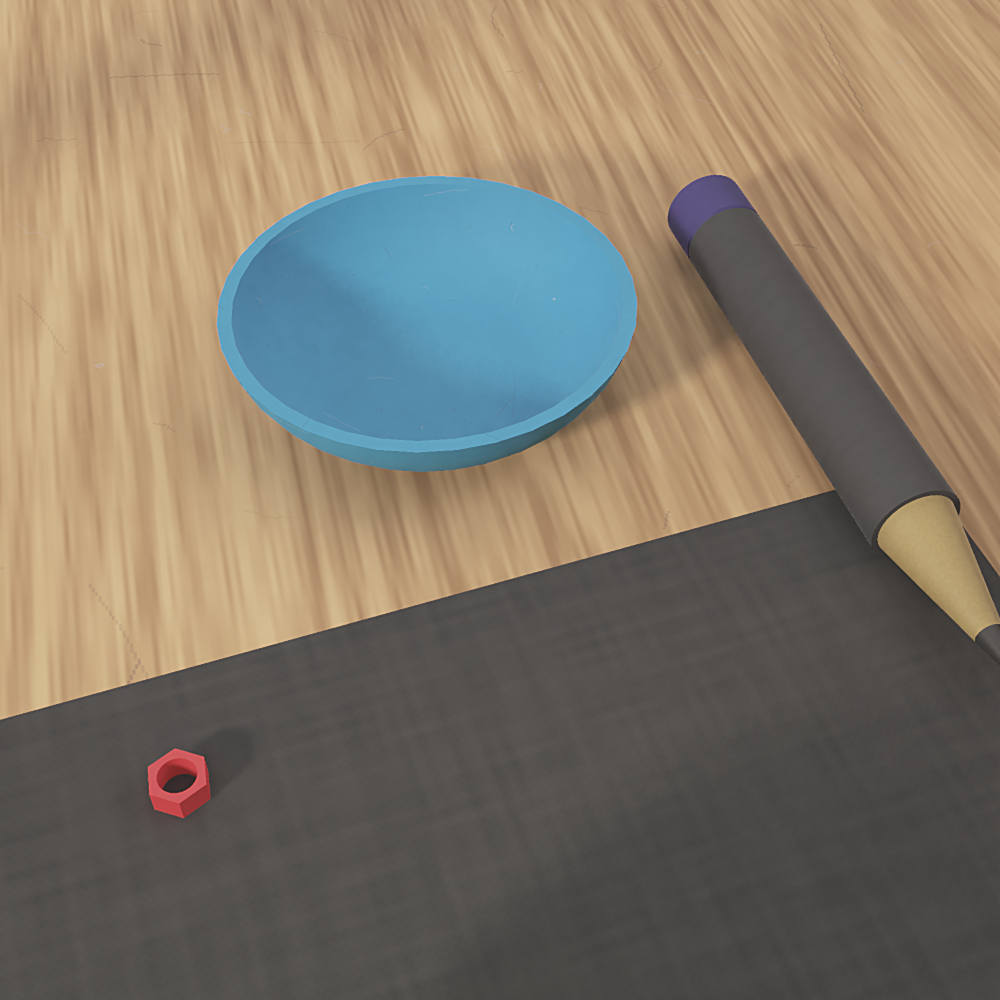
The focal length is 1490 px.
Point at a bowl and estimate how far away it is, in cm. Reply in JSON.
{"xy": [427, 321], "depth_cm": 33.6}
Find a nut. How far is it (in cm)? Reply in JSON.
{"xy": [174, 768], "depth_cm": 26.0}
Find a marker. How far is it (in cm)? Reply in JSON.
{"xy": [834, 402], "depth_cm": 29.8}
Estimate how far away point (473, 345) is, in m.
0.33
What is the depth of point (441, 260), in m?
0.34
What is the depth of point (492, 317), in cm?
33.7
